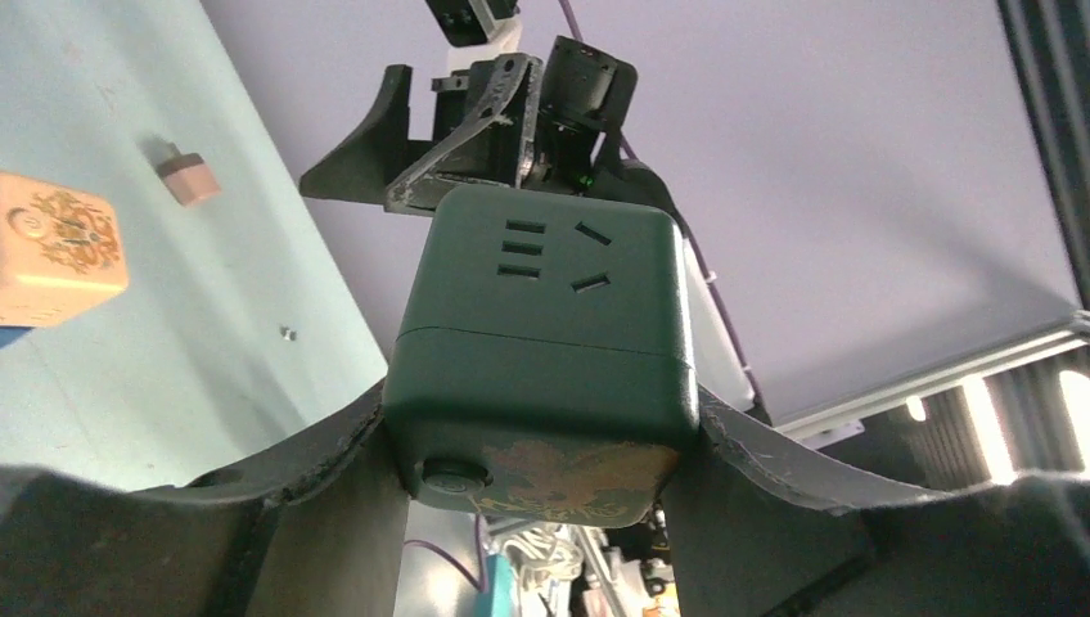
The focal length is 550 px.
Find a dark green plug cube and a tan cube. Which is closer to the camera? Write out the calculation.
Dark green plug cube: at (539, 395), depth ≈ 9.4 cm
Tan cube: at (62, 251), depth ≈ 25.8 cm
Compare the depths: 9.4 < 25.8
Closer: dark green plug cube
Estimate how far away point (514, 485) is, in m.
0.112
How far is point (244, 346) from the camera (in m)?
0.559
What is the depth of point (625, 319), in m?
0.104
